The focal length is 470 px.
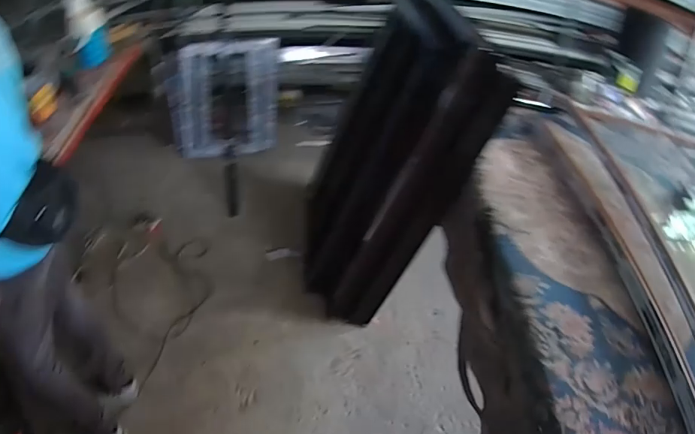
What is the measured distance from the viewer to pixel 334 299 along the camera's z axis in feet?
5.53

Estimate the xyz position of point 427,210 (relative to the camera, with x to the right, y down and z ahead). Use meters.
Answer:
(0.253, -0.023, 1.455)

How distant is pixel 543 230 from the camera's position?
1122 mm

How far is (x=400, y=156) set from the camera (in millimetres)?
1386

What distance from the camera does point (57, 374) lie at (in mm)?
1044

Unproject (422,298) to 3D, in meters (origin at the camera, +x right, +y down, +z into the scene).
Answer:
(0.305, 0.327, 1.839)

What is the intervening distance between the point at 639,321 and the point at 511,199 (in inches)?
18.24

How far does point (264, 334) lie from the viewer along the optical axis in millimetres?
1621

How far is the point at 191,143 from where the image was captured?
8.374 ft

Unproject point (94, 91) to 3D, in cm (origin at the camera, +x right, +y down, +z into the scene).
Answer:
(-91.8, -49.3, 149.0)

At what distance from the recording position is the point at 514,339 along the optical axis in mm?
907

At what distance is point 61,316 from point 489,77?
1273 millimetres

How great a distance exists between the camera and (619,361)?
828 mm

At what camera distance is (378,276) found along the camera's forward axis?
156.5cm
